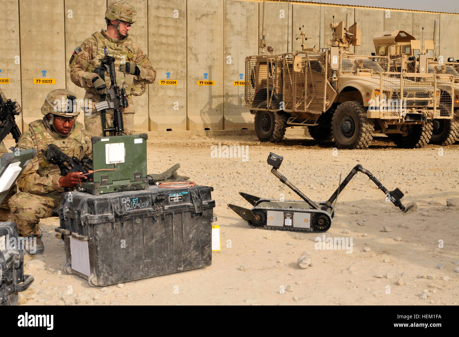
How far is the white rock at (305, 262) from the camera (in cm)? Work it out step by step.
Edge pixels: (297, 262), (311, 262)
Actual size: about 10.8 cm
Size in pixels = 311 - 297 = 14 px
Focal length: about 590 px
Distance from the camera = focal length * actual size / size in pixels = 590 * 10.8 / 14 = 455.1 cm
